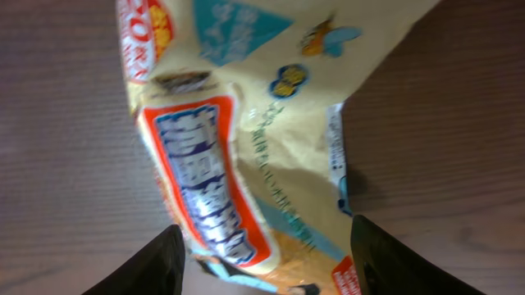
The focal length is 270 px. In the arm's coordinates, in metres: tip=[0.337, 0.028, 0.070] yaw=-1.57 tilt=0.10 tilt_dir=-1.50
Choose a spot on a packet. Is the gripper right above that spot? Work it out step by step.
Packet: at (244, 69)
Where the gripper would land: (251, 183)
Error right in the picture ~ -0.003 m
Error up in the picture ~ 0.057 m
Picture right, in the arm's axes = (cos(yaw), sin(yaw)) = (cos(-1.57), sin(-1.57)) = (0.001, -1.000)
Picture up, in the arm's axes = (-sin(yaw), cos(yaw)) = (1.000, 0.001)
Move = error right * picture right + error up * picture up = -0.003 * (0.001, -1.000) + 0.057 * (1.000, 0.001) = (0.057, 0.003) m
New position = tip + move = (0.337, 0.028) + (0.057, 0.003) = (0.394, 0.031) m
Length of the move = sqrt(0.057**2 + 0.003**2) = 0.057 m
Lined up (within 0.02 m)? 0.057 >= 0.02, so no
